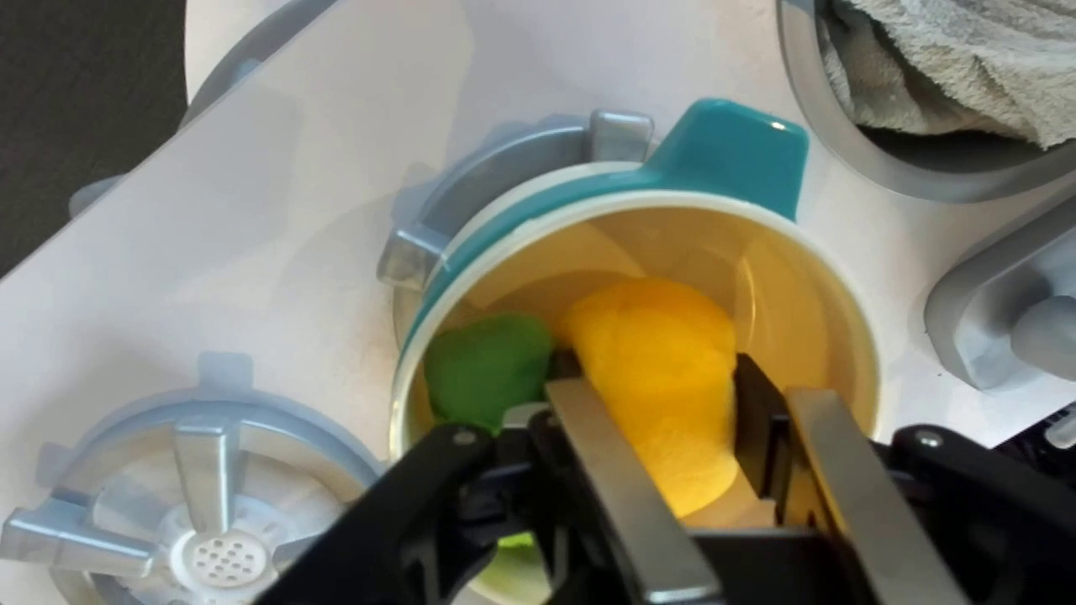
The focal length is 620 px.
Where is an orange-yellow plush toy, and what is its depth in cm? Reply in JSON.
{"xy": [648, 330], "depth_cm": 15.6}
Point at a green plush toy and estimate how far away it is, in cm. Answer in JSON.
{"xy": [487, 358], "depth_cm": 15.9}
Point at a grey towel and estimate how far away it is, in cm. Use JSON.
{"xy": [943, 65], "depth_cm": 20.6}
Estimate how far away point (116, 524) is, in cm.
22.8
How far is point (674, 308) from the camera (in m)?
0.158
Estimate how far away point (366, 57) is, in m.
0.186
